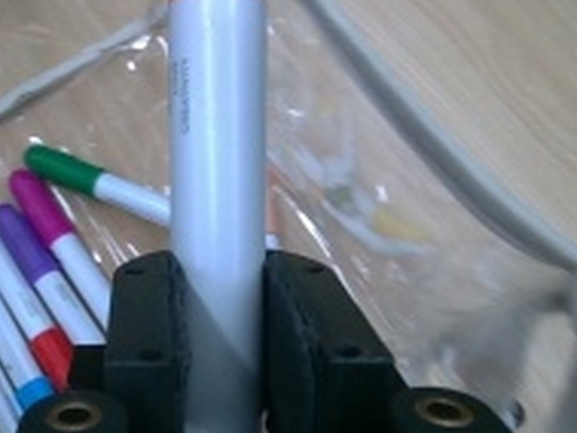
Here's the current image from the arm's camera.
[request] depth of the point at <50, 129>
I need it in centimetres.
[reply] That's 35.3 centimetres.
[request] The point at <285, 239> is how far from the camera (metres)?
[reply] 0.352 metres.
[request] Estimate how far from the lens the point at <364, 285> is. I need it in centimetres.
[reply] The depth is 35.2 centimetres.
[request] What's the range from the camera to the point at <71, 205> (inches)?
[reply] Maybe 13.4 inches.
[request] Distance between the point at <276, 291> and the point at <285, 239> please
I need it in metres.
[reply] approx 0.253 metres
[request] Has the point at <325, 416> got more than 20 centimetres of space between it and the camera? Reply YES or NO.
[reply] NO
